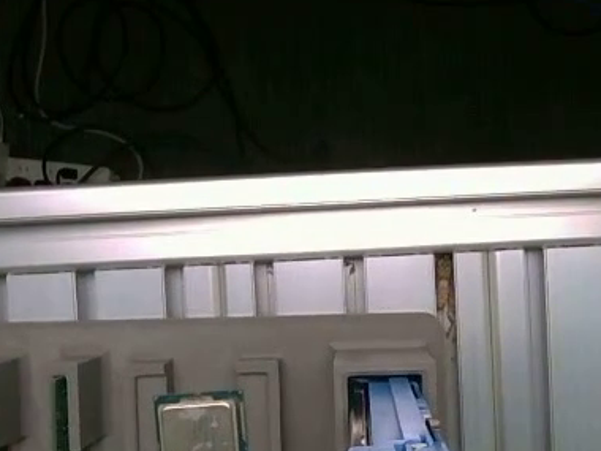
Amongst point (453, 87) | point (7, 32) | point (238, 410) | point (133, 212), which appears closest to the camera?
point (238, 410)

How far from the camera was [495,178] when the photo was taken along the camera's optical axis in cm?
27.0

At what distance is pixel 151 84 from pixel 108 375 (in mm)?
944

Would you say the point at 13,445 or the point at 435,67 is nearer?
the point at 13,445

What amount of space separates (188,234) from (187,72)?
35.82 inches

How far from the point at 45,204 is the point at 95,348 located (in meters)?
0.07

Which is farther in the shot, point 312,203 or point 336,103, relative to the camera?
point 336,103

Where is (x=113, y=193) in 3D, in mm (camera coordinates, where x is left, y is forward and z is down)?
(82, 285, -14)

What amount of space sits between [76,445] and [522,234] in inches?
8.08

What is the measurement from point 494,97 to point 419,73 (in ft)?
0.45

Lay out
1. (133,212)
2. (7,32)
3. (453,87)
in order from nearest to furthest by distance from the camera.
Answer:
(133,212) < (453,87) < (7,32)

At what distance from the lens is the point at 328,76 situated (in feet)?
3.65

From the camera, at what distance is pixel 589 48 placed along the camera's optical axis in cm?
107.2

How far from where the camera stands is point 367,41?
1.11 m

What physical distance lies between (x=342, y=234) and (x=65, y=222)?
12.3 cm

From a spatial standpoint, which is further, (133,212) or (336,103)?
(336,103)

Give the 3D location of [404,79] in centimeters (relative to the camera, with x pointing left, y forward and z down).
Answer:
(-18.2, 109.8, -25.4)

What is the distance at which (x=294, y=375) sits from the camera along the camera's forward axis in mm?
266

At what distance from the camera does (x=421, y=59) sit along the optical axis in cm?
109.6

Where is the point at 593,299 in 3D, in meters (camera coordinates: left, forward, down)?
(-0.130, 0.265, 0.033)

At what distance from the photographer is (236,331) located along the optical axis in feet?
0.89

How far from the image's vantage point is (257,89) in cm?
112.3

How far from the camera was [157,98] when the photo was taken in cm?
114.4
